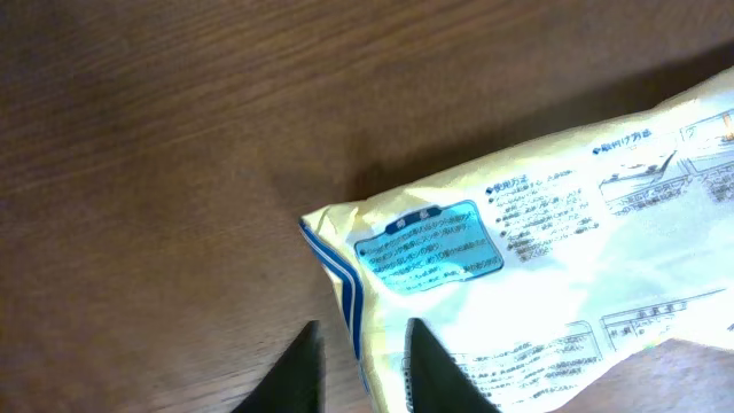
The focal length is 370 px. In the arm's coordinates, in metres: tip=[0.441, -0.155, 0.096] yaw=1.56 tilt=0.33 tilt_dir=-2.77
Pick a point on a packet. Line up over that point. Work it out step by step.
Packet: at (552, 250)
Spot straight below the gripper: (385, 262)
Offset right in the image ≈ 0.070 m
Offset up in the image ≈ 0.007 m
Image right, in the arm's axes = (cos(yaw), sin(yaw)) = (cos(1.56), sin(1.56)) = (0.011, 1.000)
Image up, in the arm's axes = (-sin(yaw), cos(yaw)) = (-1.000, 0.011)
Move = offset right × image right + offset up × image up = 0.070 × (0.011, 1.000) + 0.007 × (-1.000, 0.011) = (-0.006, 0.070) m
Goal = tip + move = (0.441, -0.155) + (-0.006, 0.070) = (0.435, -0.085) m
Distance to move = √((-0.006)² + 0.070²) = 0.070 m
Lined up to begin with (within 0.02 m)? 0.070 ≥ 0.02, so no
